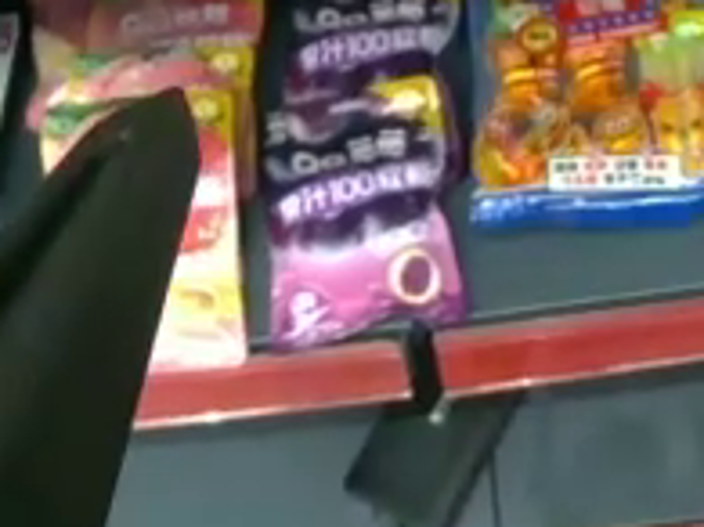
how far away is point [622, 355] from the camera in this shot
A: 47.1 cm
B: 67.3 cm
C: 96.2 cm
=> B
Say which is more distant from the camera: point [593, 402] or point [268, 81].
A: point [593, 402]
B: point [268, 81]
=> A
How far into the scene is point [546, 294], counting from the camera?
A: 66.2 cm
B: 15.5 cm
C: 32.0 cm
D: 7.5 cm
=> A
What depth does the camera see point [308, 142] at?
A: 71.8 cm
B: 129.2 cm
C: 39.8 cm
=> A
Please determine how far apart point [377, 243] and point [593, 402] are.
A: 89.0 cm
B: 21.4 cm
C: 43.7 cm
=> C
